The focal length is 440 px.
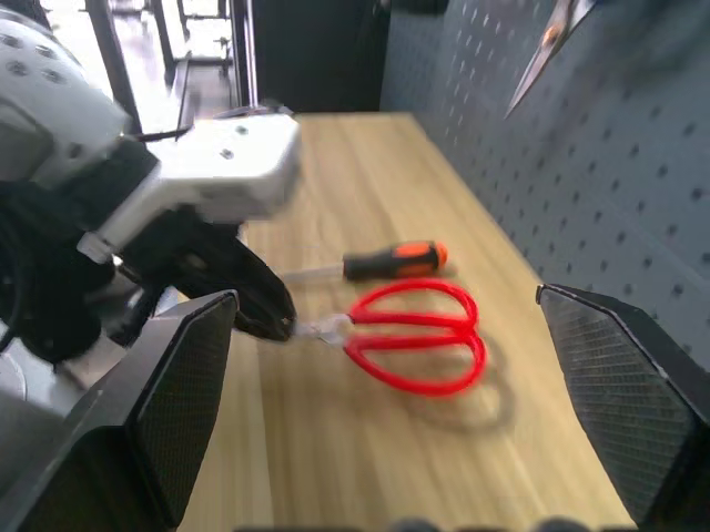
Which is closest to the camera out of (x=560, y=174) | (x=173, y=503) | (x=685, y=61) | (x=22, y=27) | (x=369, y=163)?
(x=173, y=503)

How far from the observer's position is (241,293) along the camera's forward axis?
0.23 metres

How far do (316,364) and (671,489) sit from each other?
0.24m

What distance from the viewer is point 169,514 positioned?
6.8 centimetres

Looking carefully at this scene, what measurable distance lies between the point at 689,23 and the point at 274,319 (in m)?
0.27

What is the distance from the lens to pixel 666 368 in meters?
0.07

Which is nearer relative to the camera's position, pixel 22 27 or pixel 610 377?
pixel 610 377

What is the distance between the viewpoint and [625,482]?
72 mm

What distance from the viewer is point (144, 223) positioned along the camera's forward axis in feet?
0.61

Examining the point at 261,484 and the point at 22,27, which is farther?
the point at 261,484

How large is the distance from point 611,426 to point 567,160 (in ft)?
0.94

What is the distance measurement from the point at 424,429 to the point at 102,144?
0.22 m

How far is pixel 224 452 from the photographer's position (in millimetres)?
241

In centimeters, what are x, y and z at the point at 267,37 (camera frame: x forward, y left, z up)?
(70.9, 13.3, 37.5)

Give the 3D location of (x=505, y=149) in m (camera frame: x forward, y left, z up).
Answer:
(0.393, -0.141, 0.106)

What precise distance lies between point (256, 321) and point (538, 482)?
0.585ft

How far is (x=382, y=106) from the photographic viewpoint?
0.71 metres

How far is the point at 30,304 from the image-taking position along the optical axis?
0.634 feet

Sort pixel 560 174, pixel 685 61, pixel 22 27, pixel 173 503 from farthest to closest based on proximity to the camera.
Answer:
pixel 560 174 > pixel 685 61 > pixel 22 27 > pixel 173 503

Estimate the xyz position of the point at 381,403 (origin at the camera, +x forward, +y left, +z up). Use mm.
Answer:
(268, -19, -84)

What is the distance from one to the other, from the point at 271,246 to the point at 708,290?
0.30m

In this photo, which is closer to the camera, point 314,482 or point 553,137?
point 314,482

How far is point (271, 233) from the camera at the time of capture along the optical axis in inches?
15.46
